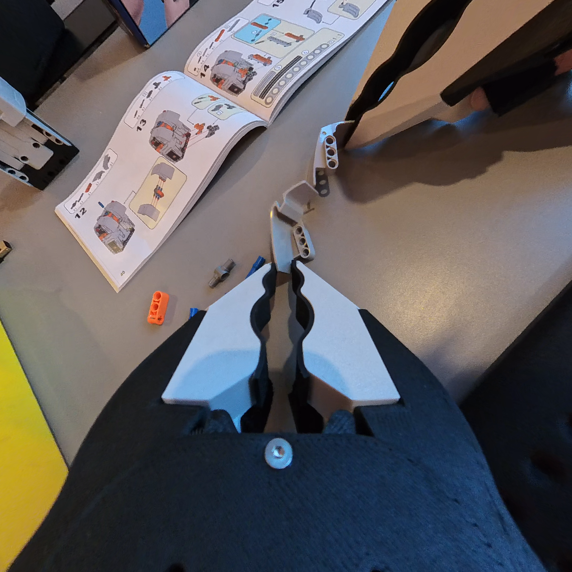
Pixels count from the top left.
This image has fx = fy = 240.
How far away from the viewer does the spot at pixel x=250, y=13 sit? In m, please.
Around 0.235 metres.

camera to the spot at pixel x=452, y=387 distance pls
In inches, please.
Around 4.9 inches.

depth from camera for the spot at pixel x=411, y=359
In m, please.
Around 0.075 metres.

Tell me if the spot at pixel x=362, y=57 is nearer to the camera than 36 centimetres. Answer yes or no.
Yes.

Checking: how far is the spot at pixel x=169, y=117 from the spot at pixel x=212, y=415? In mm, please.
Around 240 millimetres.

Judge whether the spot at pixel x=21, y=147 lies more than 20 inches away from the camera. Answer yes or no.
No.

